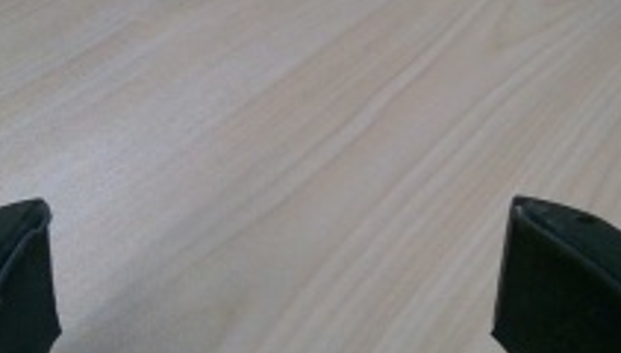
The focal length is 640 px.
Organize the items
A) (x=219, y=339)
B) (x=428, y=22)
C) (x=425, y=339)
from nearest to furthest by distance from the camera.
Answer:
(x=219, y=339)
(x=425, y=339)
(x=428, y=22)

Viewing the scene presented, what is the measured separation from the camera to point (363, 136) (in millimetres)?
192

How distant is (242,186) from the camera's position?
0.17 m

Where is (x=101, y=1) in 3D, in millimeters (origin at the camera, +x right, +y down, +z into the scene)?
(-59, -50, 176)

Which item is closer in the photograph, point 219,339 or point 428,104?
point 219,339

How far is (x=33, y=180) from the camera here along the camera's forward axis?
0.14 metres

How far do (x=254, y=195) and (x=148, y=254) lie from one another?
0.03 metres

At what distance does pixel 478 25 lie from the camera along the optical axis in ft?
0.78

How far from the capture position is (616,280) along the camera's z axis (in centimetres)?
7.8

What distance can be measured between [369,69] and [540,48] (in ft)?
0.25

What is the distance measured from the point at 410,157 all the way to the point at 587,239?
0.360 ft

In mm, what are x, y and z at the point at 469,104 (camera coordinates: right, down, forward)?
(50, -23, 216)

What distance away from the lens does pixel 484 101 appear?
0.22 m

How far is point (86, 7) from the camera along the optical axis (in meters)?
0.17

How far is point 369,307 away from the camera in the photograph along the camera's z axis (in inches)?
6.48

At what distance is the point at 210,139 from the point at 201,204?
20mm

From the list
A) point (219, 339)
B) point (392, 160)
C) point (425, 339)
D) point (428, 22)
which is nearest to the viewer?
point (219, 339)

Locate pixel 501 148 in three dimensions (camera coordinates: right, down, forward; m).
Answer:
(0.059, -0.009, 0.213)

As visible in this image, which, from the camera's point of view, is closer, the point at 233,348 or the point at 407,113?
the point at 233,348

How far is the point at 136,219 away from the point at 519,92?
142 mm

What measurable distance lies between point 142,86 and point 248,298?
0.06m

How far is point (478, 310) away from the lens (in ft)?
0.58

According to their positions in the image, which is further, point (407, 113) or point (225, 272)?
point (407, 113)
